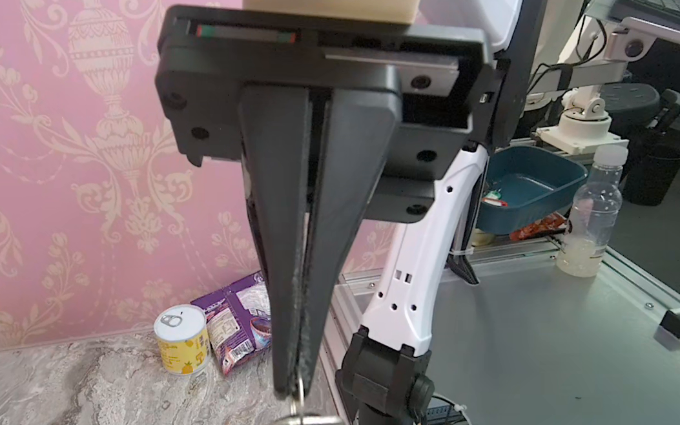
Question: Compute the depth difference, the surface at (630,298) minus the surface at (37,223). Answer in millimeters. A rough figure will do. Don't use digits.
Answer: one hundred seventy-four millimetres

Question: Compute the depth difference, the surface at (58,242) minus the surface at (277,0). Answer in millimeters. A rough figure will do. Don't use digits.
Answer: four hundred eighty-nine millimetres

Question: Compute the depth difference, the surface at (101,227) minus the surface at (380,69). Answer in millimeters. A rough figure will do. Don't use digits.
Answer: five hundred four millimetres

